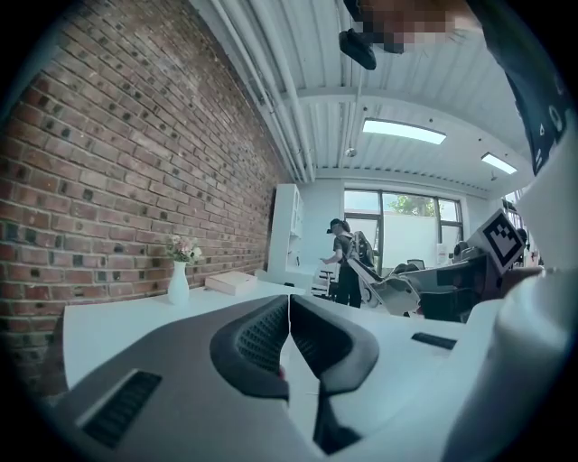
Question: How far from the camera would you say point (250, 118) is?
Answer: 118.3 centimetres

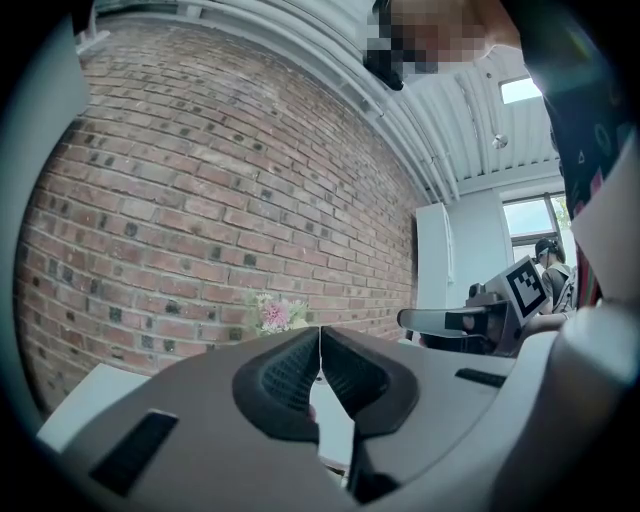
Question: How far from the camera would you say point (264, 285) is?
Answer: 48.3 centimetres

